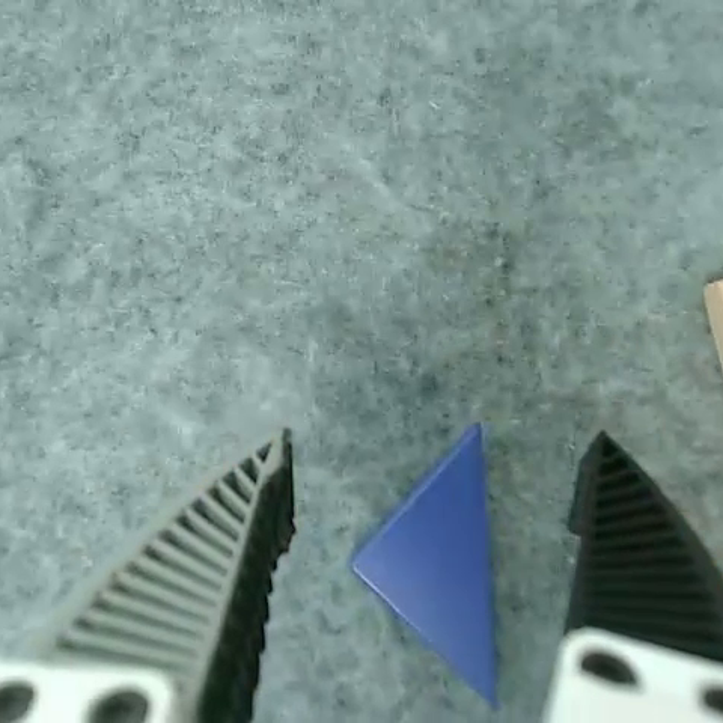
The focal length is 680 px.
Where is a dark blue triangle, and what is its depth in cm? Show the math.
Location: (440, 565)
Opposite edges: (356, 572), (492, 563)
Span in the image = sqrt((492 - 356)**2 + (572 - 563)**2) = 136 px
Physical span ~ 3.3 cm
Depth = focal length * physical span / span in the image = 680 * 3.3 / 136 = 16.5 cm
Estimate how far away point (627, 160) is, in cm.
18.9
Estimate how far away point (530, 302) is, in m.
0.183
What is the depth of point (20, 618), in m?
0.170
